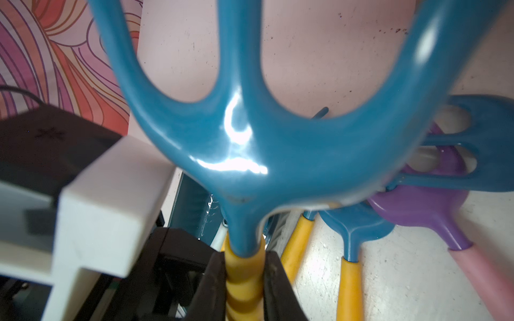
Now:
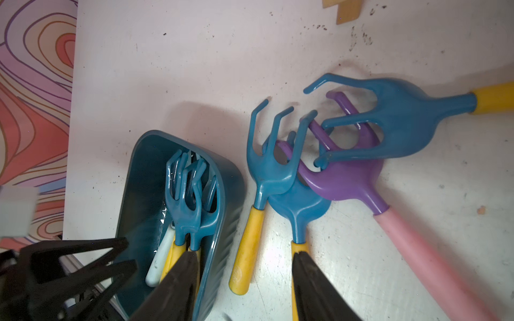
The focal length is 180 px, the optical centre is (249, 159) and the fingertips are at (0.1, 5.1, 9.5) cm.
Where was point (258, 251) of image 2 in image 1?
[302, 259]
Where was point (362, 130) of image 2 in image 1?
[445, 153]
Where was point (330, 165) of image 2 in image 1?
[400, 187]
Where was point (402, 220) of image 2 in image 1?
[489, 263]
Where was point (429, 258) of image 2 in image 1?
out of view
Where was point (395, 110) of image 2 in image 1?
[497, 135]
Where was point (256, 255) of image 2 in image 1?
[299, 262]
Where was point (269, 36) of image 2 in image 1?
[336, 40]
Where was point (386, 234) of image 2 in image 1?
[463, 273]
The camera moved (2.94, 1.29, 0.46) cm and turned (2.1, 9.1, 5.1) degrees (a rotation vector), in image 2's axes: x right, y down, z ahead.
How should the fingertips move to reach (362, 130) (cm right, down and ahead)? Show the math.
Same point in image 1: (445, 153)
Lens distortion: small
Without the rotation = (445, 153) rotated by (-2.1, -9.1, -5.1) degrees = (390, 146)
Disparity in x = 390 − 362 = 28 px
Pixels from centre = 390 − 249 = 141 px
Depth = (focal length × move right − pixels from centre × move ahead) ÷ disparity = (180 × 2.94 − 141 × 0.46) ÷ 28 = (529.2 − 64.86) ÷ 28 = 464.34 ÷ 28 = 16.6 cm
Right of the camera = (x − centre x) × depth ÷ focal length = (362 − 249) × 16.6 ÷ 180 = 10.4 cm
Down from the camera = (y − centre y) × depth ÷ focal length = (130 − 159) × 16.6 ÷ 180 = -2.7 cm
Offset = (right, down, depth) − fingertips = (10.4, -2.7, 16.6) − (0.1, 5.1, 9.5) = (10.3, -7.8, 7.1) cm
Is that point where the fingertips would close? no
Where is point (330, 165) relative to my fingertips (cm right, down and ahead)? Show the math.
Same point in image 1: (400, 187)
Lens distortion: small
Without the rotation = (400, 187) rotated by (-2.1, -9.1, -5.1) degrees = (359, 179)
Disparity in x = 359 − 330 = 29 px
Pixels from centre = 359 − 249 = 110 px
Depth = (focal length × move right − pixels from centre × move ahead) ÷ disparity = (180 × 2.94 − 110 × 0.46) ÷ 29 = (529.2 − 50.6) ÷ 29 = 478.6 ÷ 29 = 16.5 cm
Right of the camera = (x − centre x) × depth ÷ focal length = (330 − 249) × 16.5 ÷ 180 = 7.4 cm
Down from the camera = (y − centre y) × depth ÷ focal length = (165 − 159) × 16.5 ÷ 180 = 0.6 cm
Offset = (right, down, depth) − fingertips = (7.4, 0.6, 16.5) − (0.1, 5.1, 9.5) = (7.3, -4.5, 7.0) cm
Is that point where the fingertips would close? no
